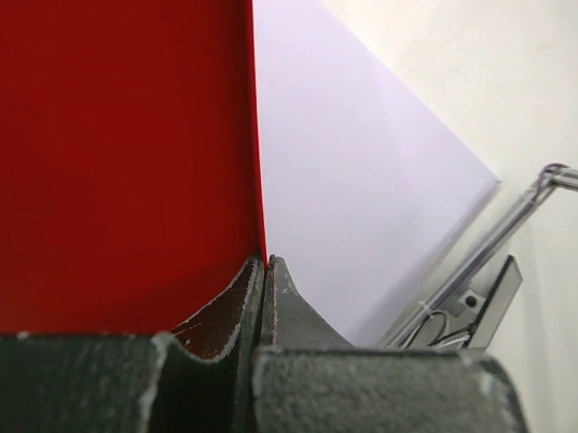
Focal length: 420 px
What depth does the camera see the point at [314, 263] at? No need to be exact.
90 cm
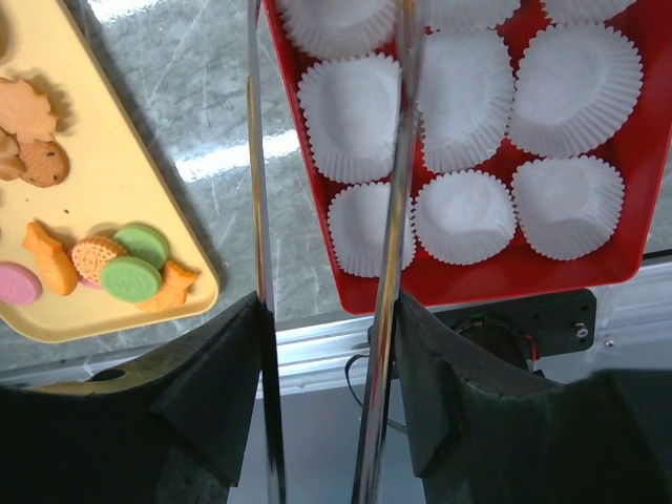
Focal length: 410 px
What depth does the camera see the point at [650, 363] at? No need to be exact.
40 cm
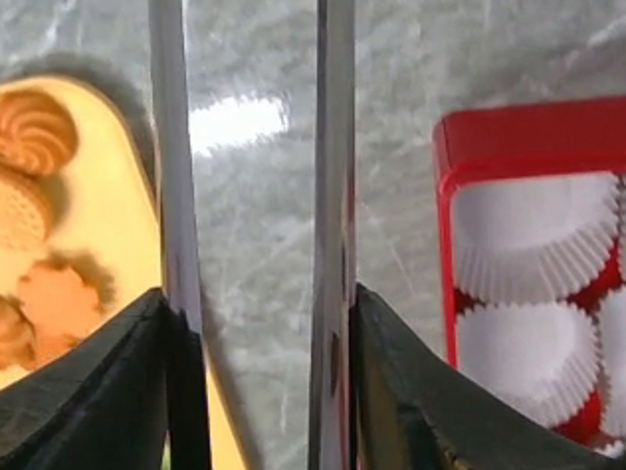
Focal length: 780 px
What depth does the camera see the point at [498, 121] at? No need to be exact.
32 cm
